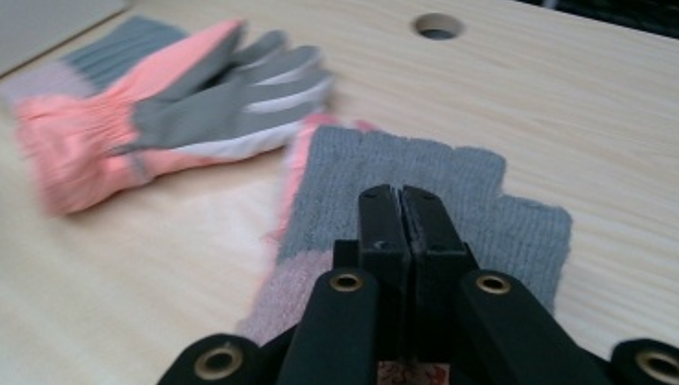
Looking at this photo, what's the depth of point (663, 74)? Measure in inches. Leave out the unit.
12.6
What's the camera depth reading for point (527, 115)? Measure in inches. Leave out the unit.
11.8
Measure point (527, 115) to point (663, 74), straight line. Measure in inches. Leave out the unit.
5.3
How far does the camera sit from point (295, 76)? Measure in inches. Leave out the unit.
12.1
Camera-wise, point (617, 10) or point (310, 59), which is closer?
point (310, 59)
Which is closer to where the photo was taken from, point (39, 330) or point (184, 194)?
point (39, 330)
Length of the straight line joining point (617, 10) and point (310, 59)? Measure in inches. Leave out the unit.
72.7
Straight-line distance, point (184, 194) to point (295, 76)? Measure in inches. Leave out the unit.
4.7
